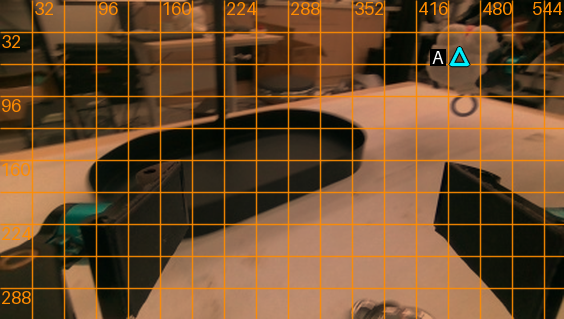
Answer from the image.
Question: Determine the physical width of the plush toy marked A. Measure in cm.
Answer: 4.8 cm

